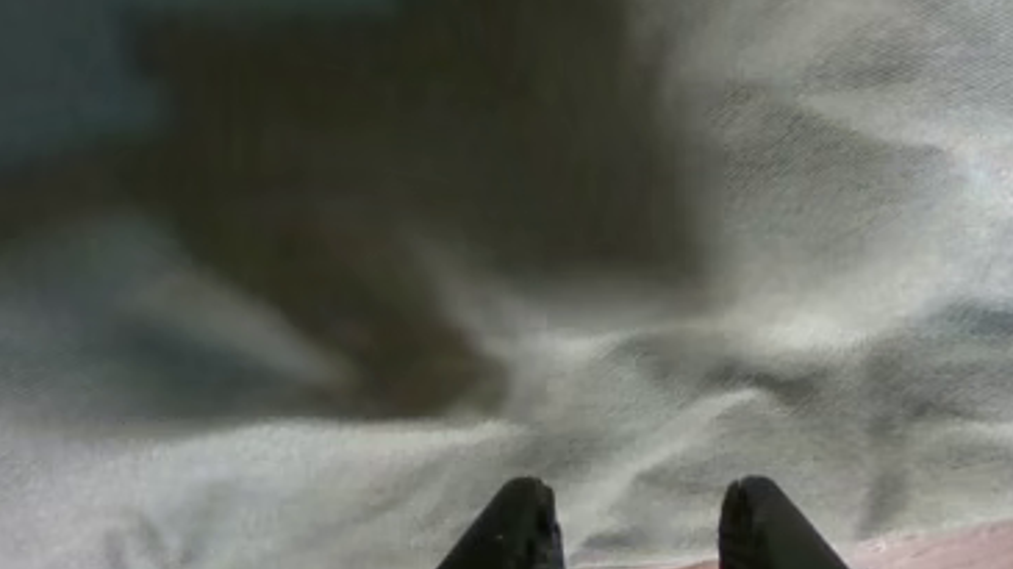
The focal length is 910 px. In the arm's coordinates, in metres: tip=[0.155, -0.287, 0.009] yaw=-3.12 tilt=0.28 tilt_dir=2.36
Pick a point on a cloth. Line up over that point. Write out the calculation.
Cloth: at (639, 104)
Where the gripper would land: (609, 402)
Offset right in the picture ~ 0.004 m
Offset up in the picture ~ 0.041 m
Picture right, in the arm's axes = (cos(yaw), sin(yaw)) = (cos(-3.12), sin(-3.12)) = (-1.000, -0.022)
Picture up, in the arm's axes = (-sin(yaw), cos(yaw)) = (0.022, -1.000)
Move = offset right * picture right + offset up * picture up = 0.004 * (-1.000, -0.022) + 0.041 * (0.022, -1.000) = (-0.003, -0.041) m
Goal = tip + move = (0.155, -0.287) + (-0.003, -0.041) = (0.152, -0.328) m
Length of the move = sqrt((-0.003)**2 + (-0.041)**2) = 0.041 m
Lined up before the move (within 0.02 m)? 0.041 >= 0.02, so no
